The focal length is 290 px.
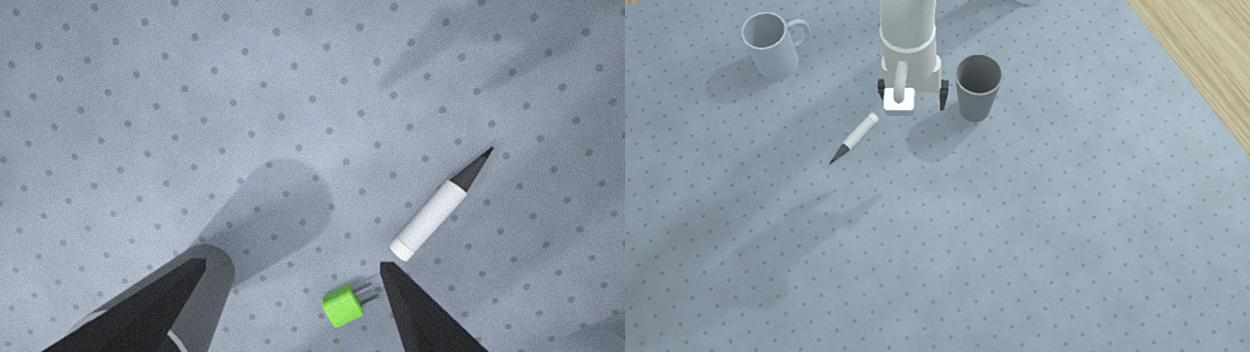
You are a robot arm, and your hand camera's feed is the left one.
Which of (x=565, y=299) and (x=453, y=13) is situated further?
(x=565, y=299)

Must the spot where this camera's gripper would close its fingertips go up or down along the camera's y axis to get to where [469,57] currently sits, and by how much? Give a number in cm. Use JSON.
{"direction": "up", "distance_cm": 12.7}

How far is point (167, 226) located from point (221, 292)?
0.274ft

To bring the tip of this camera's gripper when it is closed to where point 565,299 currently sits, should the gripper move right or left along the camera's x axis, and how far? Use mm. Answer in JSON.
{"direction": "right", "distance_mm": 230}

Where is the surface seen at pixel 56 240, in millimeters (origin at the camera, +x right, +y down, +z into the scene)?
(-233, 58, 267)

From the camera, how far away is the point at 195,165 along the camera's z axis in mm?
249

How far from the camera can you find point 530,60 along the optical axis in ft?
0.74

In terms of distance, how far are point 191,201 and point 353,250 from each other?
0.15 metres

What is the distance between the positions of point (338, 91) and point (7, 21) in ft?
0.89

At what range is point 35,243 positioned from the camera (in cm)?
26.8

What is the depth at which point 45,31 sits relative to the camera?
0.770 ft

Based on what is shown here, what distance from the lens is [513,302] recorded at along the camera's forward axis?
26.0 cm

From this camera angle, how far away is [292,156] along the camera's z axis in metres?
0.24

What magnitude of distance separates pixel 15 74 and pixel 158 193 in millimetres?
149

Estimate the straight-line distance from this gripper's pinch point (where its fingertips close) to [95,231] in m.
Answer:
0.24

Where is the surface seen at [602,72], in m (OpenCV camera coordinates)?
(0.221, -0.079, 0.224)

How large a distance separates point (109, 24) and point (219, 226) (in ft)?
0.60

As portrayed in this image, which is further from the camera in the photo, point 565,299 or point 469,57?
point 565,299

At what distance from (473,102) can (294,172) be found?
0.15 m

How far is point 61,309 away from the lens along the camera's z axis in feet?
0.92

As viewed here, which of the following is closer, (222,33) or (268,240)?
(222,33)

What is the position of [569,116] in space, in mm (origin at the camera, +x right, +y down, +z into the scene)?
(202, -47, 230)

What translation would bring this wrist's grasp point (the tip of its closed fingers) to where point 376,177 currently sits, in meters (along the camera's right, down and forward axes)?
(0.061, -0.035, 0.126)

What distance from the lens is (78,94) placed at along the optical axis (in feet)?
0.80

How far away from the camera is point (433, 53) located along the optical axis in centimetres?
22.6
